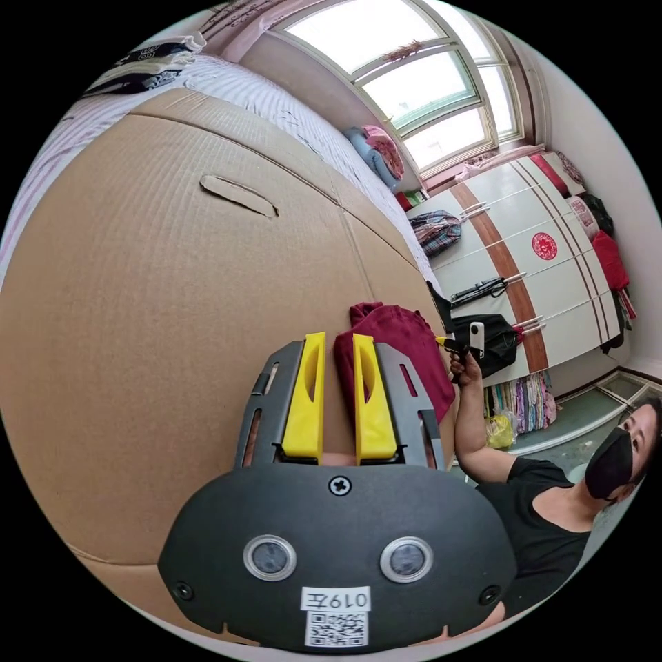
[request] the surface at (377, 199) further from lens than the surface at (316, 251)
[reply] yes
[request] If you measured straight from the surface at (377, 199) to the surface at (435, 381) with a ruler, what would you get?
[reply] 1.79 m
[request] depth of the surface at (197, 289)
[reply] 0.24 m
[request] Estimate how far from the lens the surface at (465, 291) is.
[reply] 3.30 m
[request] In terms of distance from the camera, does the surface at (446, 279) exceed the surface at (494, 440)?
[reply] yes
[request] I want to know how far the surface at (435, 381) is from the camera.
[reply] 0.77 m
